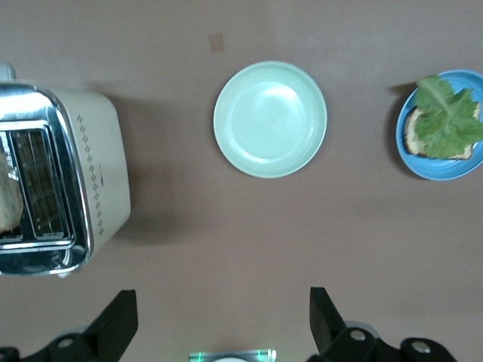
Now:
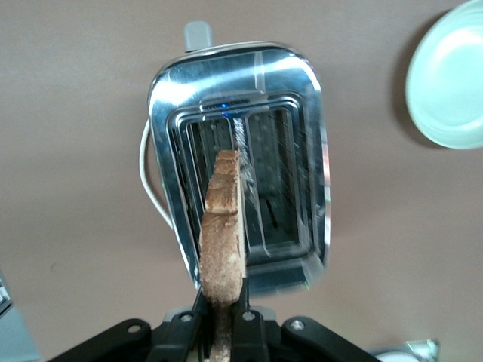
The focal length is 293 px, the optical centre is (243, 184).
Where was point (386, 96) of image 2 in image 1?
[204, 129]
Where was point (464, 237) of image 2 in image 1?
[285, 255]
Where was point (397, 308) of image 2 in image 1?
[232, 315]
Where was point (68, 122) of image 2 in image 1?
out of view
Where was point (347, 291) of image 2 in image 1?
[185, 295]
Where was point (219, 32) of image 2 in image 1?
[66, 68]
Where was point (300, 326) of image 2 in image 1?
on the gripper
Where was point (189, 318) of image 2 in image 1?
on the gripper
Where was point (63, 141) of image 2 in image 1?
out of view
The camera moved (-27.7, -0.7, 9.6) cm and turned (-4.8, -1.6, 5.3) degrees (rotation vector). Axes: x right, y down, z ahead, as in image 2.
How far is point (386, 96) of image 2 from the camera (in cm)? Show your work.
In image 1: (204, 129)
Lens distortion: small
Without the rotation = (204, 129) rotated by (4.8, 1.6, -5.3) degrees = (206, 107)
Shift in x = 206 − 386 = -180 px
Pixels from centre = 206 − 243 = -37 px
Depth = (focal length × move right − pixels from centre × move ahead) / shift = (293 × (-27.7) − (-37) × 9.6) / (-180) = (-8116.1 − (-355.2)) / (-180) = -7760.9 / (-180) = 43.1 cm
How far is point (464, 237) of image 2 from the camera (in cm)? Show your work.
In image 1: (285, 255)
Lens distortion: small
Without the rotation = (285, 255) rotated by (4.8, 1.6, -5.3) degrees = (298, 225)
Shift in x = 298 − 464 = -166 px
Pixels from centre = 298 − 243 = 55 px
Depth = (focal length × move right − pixels from centre × move ahead) / shift = (293 × (-27.7) − 55 × 9.6) / (-166) = (-8116.1 − 528) / (-166) = -8644.1 / (-166) = 52.1 cm
